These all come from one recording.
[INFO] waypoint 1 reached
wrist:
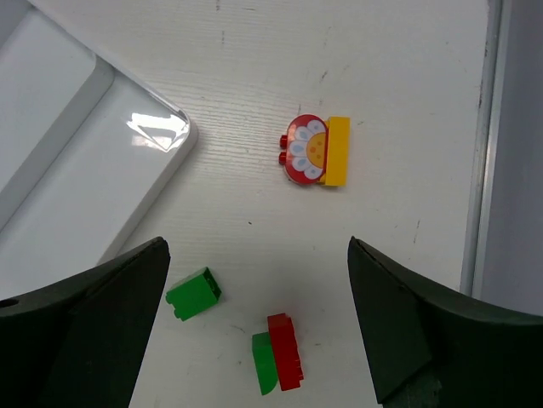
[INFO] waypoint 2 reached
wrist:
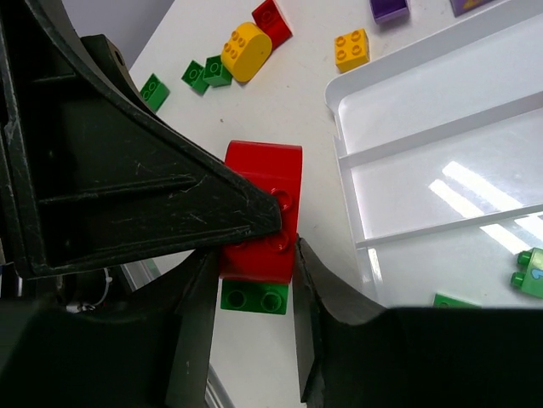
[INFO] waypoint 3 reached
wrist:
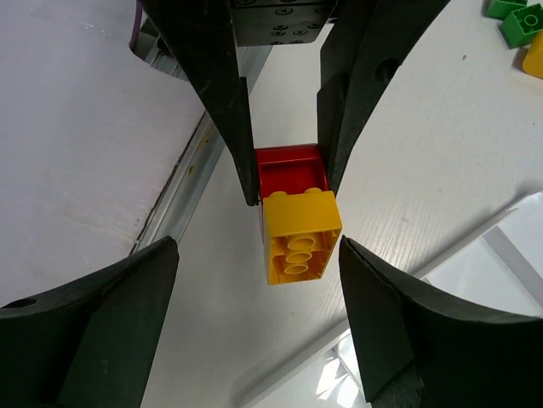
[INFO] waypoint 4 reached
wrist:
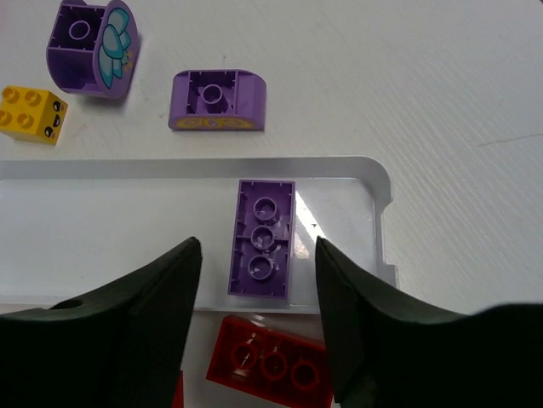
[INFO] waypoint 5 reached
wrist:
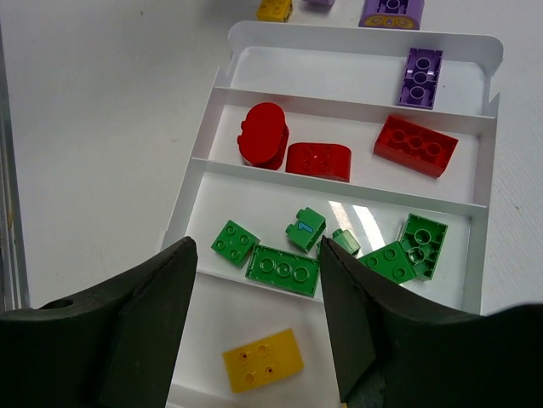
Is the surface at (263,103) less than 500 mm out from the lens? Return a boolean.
True
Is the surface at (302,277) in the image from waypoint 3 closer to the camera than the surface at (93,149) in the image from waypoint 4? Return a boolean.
True
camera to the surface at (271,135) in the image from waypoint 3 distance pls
Approx. 365 mm
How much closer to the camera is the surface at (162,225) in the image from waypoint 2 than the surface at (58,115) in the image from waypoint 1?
176 mm
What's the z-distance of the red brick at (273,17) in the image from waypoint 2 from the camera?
Approx. 405 mm
